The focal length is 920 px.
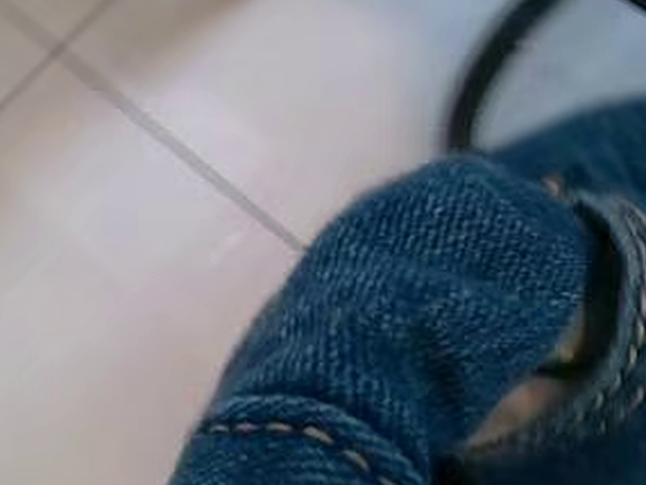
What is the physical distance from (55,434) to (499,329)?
2.651 ft

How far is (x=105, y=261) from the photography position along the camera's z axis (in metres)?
0.897

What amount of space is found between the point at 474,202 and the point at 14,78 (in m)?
1.003

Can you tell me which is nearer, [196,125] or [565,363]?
[565,363]

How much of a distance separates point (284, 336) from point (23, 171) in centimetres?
93.4

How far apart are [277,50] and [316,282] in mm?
889

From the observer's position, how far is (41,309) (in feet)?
2.920

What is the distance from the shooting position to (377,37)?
937 mm

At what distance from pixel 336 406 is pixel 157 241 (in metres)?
0.835

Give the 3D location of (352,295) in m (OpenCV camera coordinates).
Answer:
(0.003, 0.005, 0.087)

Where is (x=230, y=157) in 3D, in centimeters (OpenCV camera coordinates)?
(-9.2, -8.3, 91.7)

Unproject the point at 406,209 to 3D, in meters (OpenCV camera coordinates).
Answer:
(0.008, -0.003, 0.095)

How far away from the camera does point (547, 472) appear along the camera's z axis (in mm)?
106

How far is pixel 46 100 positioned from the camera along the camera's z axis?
994mm

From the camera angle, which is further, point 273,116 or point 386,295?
point 273,116

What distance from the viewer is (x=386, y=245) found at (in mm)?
92

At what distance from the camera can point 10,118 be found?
3.262 ft

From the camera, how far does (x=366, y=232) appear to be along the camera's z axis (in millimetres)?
94

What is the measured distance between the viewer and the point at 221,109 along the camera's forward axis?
0.943 meters

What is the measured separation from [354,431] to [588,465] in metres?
0.044
